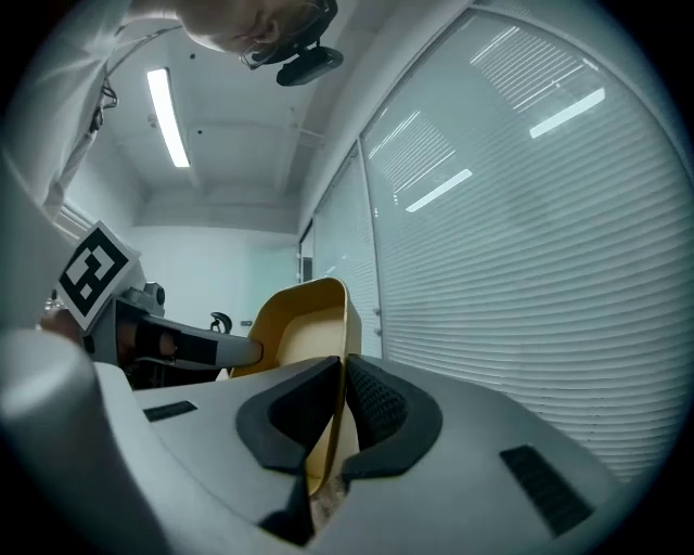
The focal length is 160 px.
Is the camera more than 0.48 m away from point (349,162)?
yes
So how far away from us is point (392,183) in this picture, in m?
0.690 m
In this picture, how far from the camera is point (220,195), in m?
2.241 m
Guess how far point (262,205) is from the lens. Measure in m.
2.567 m
